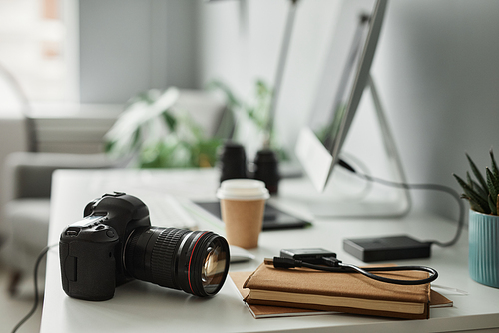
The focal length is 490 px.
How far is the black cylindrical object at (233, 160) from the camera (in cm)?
121.4
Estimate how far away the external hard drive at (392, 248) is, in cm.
75.0
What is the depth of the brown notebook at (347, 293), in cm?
54.4
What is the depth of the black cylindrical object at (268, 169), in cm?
124.6
